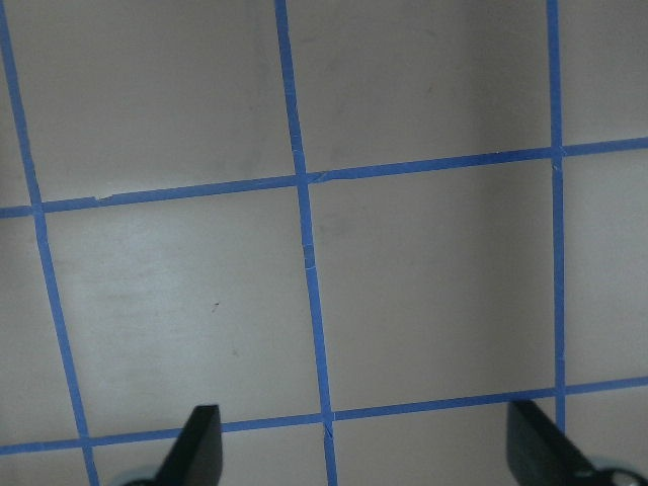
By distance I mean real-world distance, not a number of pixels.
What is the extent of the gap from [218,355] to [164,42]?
0.293 meters

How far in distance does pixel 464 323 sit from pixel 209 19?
0.367 m

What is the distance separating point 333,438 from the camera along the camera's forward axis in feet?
1.565

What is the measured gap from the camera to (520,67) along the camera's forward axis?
1.396 feet

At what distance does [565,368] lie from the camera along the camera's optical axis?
1.549 ft

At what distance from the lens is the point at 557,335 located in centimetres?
46.7

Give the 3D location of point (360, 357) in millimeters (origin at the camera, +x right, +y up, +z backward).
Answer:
(35, -112, -464)

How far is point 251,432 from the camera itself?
47.3 cm

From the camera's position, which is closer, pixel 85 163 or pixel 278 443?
pixel 85 163

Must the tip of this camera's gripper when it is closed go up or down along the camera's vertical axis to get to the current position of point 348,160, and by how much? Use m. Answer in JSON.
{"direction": "up", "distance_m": 0.136}

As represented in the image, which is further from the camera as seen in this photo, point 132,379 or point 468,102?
point 132,379

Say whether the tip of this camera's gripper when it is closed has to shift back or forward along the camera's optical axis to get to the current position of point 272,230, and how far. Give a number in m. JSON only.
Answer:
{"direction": "forward", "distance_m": 0.282}

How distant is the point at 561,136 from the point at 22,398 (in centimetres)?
57.6

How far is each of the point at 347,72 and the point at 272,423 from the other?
347 mm

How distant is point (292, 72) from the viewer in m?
0.421

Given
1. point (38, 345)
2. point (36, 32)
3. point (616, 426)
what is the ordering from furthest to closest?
point (616, 426)
point (38, 345)
point (36, 32)

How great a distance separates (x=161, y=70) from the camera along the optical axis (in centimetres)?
41.7

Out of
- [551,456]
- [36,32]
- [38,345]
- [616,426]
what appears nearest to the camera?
[551,456]

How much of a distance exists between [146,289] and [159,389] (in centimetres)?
10.2

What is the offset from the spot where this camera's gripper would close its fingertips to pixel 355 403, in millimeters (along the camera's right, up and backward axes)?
(18, -102, -311)

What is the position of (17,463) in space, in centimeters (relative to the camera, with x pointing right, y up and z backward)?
(-31.0, -22.1, -47.1)

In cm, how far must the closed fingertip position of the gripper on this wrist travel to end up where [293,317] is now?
29.9

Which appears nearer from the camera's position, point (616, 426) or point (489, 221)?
point (489, 221)

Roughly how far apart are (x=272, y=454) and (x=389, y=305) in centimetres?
19.4

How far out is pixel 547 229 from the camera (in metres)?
0.449

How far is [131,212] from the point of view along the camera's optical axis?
43.6 centimetres

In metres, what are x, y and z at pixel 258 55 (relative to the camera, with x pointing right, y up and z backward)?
(-0.059, 0.168, -0.417)
